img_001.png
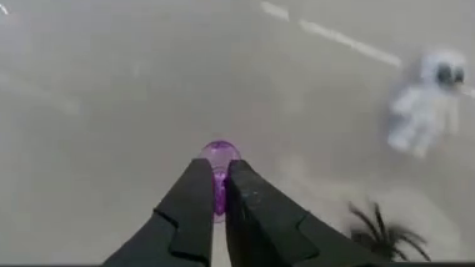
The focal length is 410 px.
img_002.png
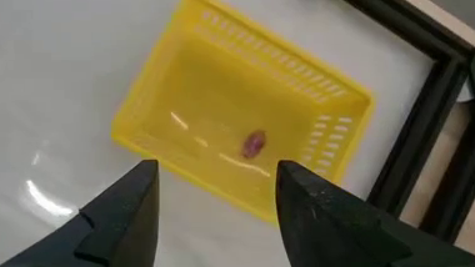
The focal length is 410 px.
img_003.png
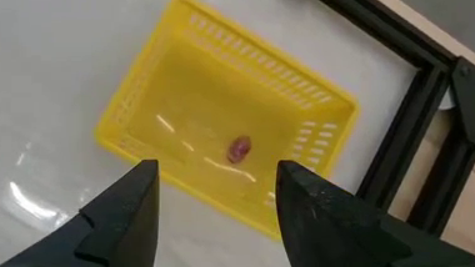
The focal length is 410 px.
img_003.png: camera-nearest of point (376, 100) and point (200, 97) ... point (200, 97)
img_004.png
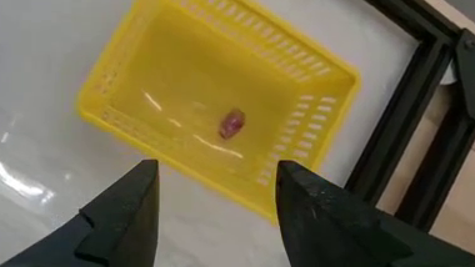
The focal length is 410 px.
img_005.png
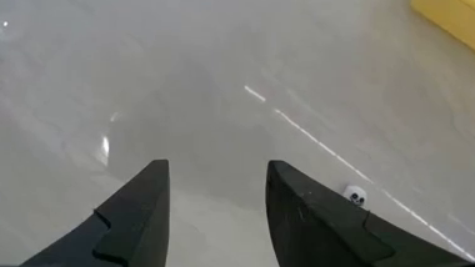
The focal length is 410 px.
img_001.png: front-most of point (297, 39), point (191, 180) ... point (191, 180)
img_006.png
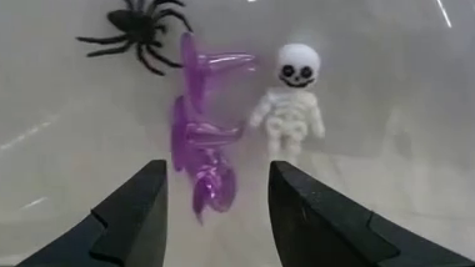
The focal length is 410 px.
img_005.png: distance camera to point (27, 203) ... 0.237m
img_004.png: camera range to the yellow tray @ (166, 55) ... 0.290m
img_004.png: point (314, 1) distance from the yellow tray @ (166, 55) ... 0.130m
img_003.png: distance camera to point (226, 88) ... 0.325m
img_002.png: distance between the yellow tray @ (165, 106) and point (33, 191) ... 0.117m
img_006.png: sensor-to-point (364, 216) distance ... 0.079m
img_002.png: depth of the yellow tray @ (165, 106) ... 0.310m
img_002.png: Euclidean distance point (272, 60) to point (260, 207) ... 0.106m
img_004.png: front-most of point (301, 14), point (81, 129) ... point (81, 129)
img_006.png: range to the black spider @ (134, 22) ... 0.116m
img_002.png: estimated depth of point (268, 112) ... 0.333m
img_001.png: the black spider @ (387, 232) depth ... 0.160m
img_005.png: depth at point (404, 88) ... 0.265m
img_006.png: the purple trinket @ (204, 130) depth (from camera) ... 0.126m
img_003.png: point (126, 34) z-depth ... 0.306m
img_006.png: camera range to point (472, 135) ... 0.119m
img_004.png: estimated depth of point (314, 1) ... 0.332m
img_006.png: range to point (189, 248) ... 0.147m
